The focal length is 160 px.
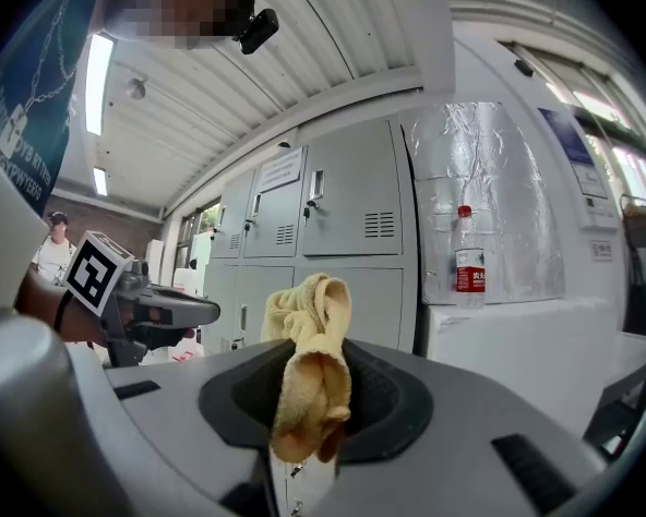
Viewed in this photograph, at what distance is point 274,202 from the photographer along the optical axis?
573 mm

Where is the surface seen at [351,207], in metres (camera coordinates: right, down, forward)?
(0.075, -0.132, 0.414)

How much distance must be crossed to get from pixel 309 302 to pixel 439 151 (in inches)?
23.11

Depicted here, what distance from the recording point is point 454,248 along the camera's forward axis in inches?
12.97

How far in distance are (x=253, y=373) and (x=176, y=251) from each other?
466.6 cm

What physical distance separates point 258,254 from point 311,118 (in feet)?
4.638

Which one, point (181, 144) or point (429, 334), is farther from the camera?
point (181, 144)

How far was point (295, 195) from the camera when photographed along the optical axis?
52.7 centimetres

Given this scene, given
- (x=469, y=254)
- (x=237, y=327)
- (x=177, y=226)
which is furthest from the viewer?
(x=177, y=226)

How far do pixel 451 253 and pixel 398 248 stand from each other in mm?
153

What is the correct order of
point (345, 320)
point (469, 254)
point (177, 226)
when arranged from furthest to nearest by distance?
point (177, 226), point (469, 254), point (345, 320)

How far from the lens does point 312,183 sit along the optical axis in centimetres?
47.9

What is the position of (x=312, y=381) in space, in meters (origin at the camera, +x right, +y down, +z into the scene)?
(-0.006, 0.077, 0.089)

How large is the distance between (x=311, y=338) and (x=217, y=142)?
2.582 meters

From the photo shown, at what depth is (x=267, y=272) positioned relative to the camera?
0.528 meters

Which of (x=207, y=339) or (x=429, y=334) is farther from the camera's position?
(x=207, y=339)

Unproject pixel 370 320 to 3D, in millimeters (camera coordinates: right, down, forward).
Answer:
(107, 139, 352)

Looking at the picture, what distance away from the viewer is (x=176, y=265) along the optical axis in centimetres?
311.4

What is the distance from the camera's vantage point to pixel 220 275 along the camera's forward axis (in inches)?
26.12

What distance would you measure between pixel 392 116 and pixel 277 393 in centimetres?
66.1

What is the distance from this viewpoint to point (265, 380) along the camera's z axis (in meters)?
0.071

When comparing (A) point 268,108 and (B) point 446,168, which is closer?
(B) point 446,168

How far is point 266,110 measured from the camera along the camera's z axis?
1.293 metres
